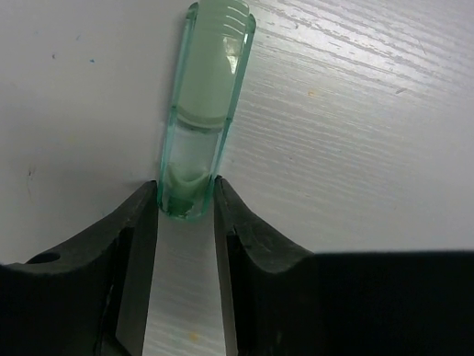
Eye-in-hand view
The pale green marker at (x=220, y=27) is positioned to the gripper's right.
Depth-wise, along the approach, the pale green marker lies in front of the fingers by 4.2 centimeters.
